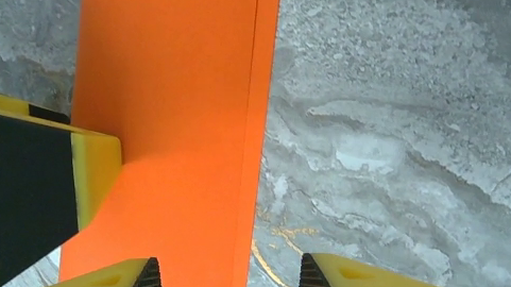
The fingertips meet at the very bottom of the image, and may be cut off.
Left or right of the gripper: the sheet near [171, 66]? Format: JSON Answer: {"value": "left"}
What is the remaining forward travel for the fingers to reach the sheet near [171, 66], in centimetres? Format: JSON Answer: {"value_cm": 11}
